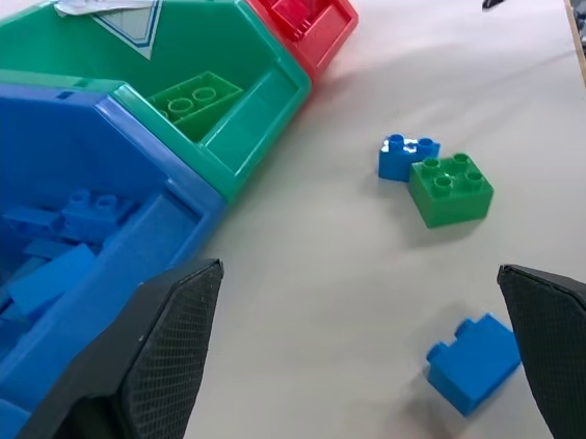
Suppose the green block @ (451, 192) gets flicked horizontally so it leaves the picture as soon as possible. Does it go left or right?
right
Which side of the blue block @ (468, 368) do I nudge, left or right, so it ends up closer to the middle of the image?
right
